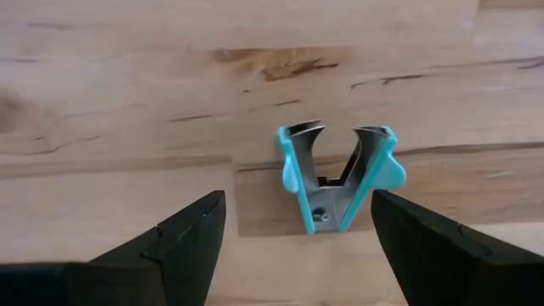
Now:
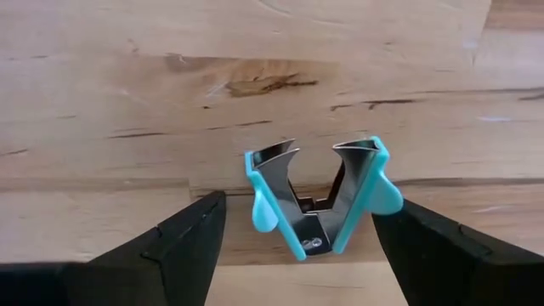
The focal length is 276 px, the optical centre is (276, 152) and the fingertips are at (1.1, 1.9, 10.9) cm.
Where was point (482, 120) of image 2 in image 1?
[485, 89]
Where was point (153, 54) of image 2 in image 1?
[202, 49]
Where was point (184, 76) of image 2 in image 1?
[228, 66]
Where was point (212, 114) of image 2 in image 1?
[250, 96]
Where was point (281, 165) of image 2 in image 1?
[306, 143]
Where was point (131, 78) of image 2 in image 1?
[184, 70]
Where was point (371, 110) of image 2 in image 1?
[385, 86]
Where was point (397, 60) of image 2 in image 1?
[405, 41]
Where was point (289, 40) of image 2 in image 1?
[313, 30]
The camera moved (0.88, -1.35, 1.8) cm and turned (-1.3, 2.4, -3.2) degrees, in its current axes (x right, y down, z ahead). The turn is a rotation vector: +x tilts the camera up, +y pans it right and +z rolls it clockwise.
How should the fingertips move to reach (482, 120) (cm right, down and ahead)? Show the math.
In image 1: (485, 89)
Lens distortion: small
Corrected for the turn = (485, 89) rotated by (1.3, -2.4, 3.2) degrees = (472, 96)
Parallax in y = 96 - 120 = -24 px
Pixels from centre = 96 - 152 = -56 px
Depth = (focal length * move down - pixels from centre * move ahead) / parallax = (276 * (-1.35) - (-56) * 1.8) / (-24) = (-372.6 - (-100.8)) / (-24) = -271.8 / (-24) = 11.3 cm
Right of the camera: about 8.6 cm
Down from the camera: about -1.4 cm
Offset = (right, down, depth) - fingertips = (8.6, -1.4, 11.3) - (1.1, 1.9, 10.9) = (7.5, -3.3, 0.4) cm
Would closing now pinch that exact spot? no
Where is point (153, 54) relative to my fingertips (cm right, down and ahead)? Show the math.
In image 1: (202, 49)
Lens distortion: small
Corrected for the turn = (202, 49) rotated by (1.3, -2.4, 3.2) degrees = (195, 36)
Parallax in x = 195 - 153 = 42 px
Pixels from centre = 195 - 276 = -81 px
Depth = (focal length * move right - pixels from centre * move ahead) / parallax = (276 * 0.88 - (-81) * 1.8) / 42 = (242.88 - (-145.8)) / 42 = 388.68 / 42 = 9.3 cm
Right of the camera = (x - centre x) * depth / focal length = (153 - 276) * 9.3 / 276 = -4.1 cm
Down from the camera = (y - centre y) * depth / focal length = (54 - 152) * 9.3 / 276 = -3.3 cm
Offset = (right, down, depth) - fingertips = (-4.1, -3.3, 9.3) - (1.1, 1.9, 10.9) = (-5.2, -5.2, -1.6) cm
Would closing now pinch that exact spot? no
